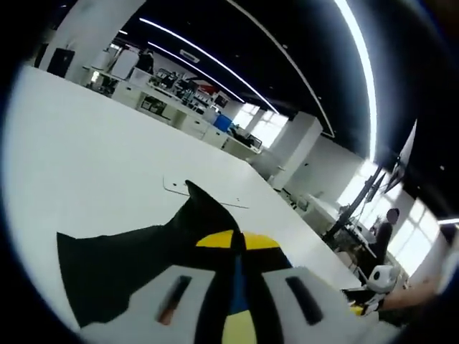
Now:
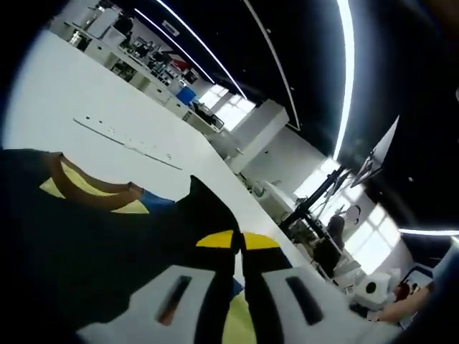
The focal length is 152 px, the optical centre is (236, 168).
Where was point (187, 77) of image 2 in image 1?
[218, 101]
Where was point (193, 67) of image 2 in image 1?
[220, 89]
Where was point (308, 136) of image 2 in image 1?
[343, 142]
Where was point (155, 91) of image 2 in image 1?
[193, 123]
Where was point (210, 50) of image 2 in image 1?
[234, 72]
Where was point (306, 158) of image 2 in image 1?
[345, 164]
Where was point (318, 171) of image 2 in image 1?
[357, 175]
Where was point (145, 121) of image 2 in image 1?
[209, 170]
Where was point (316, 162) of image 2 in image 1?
[355, 166]
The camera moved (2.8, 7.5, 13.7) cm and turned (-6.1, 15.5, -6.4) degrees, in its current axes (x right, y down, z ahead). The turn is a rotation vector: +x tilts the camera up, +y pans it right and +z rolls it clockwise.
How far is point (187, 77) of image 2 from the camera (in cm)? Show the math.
Match in image 1: (218, 101)
Lens distortion: too large to triangulate
Depth ≈ 396.4 cm
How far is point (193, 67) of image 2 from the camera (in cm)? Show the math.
Match in image 1: (220, 89)
Lens distortion: too large to triangulate
Depth ≈ 545.9 cm
